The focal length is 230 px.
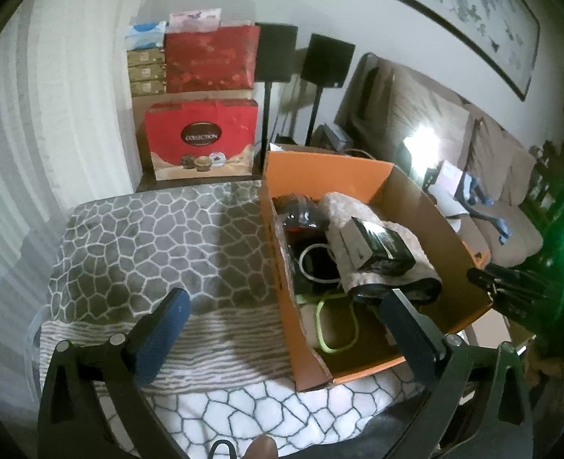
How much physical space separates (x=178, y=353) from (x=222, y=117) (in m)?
0.573

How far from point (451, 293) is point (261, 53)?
0.801 meters

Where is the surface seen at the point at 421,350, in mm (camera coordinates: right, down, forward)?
(52, 45, 66)

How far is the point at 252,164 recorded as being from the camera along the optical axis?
0.713 meters

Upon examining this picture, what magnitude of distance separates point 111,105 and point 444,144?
1.268 m

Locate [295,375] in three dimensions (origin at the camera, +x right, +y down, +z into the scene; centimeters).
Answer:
(1.2, 14.4, 19.3)

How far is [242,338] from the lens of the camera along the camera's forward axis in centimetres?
22.6

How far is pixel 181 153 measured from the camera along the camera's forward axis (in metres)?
0.610

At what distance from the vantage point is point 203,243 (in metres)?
0.305

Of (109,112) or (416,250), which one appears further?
(109,112)

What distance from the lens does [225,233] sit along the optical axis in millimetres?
324

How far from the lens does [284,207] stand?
28.5 centimetres

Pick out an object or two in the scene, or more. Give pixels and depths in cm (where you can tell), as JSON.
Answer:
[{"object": "grey-and-white patterned blanket", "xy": [168, 242], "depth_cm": 29.6}, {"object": "open orange cardboard box", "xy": [326, 171], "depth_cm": 35.8}, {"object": "green cord", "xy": [339, 331]}, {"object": "beige fluffy slipper", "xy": [345, 207], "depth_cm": 28.3}]

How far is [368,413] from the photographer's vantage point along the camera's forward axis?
17.2 centimetres

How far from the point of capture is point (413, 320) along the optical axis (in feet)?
0.253

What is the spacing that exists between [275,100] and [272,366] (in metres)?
1.091

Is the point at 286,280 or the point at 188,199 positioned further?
the point at 188,199

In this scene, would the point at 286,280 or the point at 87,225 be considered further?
the point at 87,225
